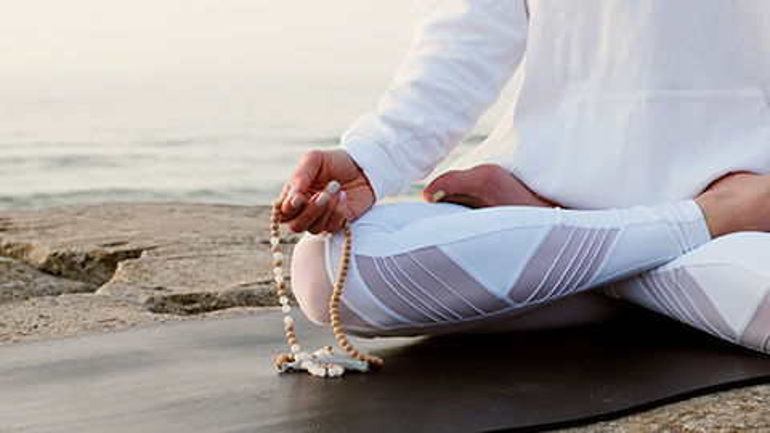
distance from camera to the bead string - 135 centimetres
